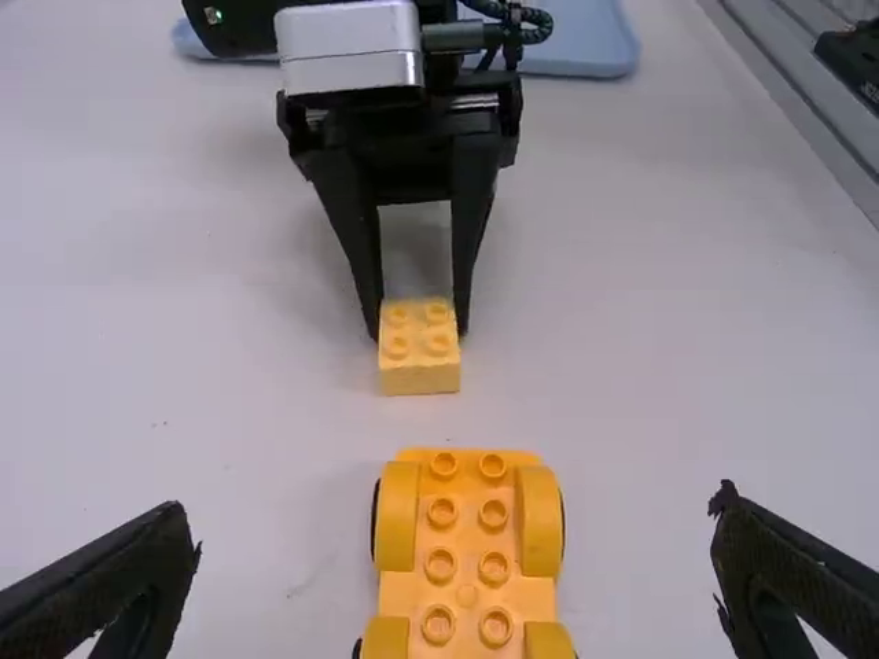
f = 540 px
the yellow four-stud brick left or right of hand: left
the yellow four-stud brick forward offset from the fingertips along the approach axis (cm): 11
